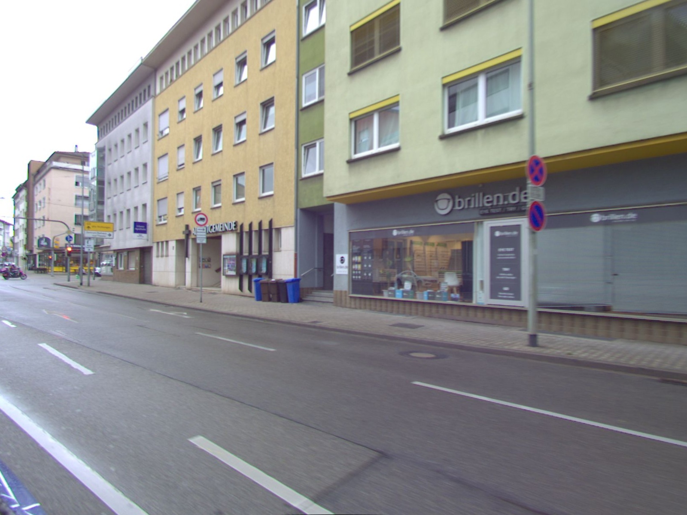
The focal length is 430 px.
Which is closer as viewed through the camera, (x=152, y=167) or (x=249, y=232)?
(x=249, y=232)

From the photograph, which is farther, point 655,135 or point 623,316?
point 623,316

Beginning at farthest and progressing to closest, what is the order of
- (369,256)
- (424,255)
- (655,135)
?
1. (424,255)
2. (369,256)
3. (655,135)

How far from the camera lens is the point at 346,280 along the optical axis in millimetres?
15376

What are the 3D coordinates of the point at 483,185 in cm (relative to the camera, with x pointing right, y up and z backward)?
(374, 188, -1153)

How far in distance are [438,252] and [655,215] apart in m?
11.0

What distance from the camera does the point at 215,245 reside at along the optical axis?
87.6ft

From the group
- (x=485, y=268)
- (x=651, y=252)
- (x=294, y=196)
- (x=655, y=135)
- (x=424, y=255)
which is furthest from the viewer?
(x=424, y=255)

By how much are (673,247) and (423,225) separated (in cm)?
601

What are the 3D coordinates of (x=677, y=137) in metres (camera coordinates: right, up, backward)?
(5.96, 2.09, -7.76)

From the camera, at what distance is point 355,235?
15.0 m

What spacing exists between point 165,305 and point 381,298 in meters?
10.0

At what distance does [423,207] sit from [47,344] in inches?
388

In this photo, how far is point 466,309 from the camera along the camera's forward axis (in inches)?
465

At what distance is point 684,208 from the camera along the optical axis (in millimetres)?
8355

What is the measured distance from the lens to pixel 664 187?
864cm

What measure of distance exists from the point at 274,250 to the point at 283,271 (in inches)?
45.8

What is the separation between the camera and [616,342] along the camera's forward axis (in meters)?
8.71

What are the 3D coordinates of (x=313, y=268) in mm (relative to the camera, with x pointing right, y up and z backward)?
(-1274, -427, -17897)

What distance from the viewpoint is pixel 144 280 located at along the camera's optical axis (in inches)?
1274

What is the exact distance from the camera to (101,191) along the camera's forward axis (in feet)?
129

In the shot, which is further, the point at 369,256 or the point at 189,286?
the point at 189,286

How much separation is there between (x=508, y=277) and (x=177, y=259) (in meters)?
22.1
